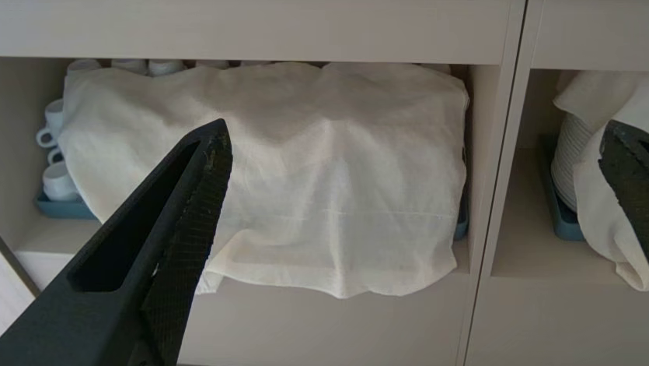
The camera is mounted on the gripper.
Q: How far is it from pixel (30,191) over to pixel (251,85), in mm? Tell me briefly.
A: Straight-line distance, pixel (30,191) to pixel (251,85): 459mm.
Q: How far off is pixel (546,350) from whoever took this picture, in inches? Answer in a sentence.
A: From the lens, pixel (546,350) is about 36.7in away.
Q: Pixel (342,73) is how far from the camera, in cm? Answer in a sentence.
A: The range from the camera to pixel (342,73) is 89.5cm.
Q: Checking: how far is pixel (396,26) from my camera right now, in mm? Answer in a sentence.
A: Pixel (396,26) is at a depth of 546mm.
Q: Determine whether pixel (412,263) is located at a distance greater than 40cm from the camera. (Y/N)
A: Y
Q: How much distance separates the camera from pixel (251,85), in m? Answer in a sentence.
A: Pixel (251,85) sits 0.898m from the camera.
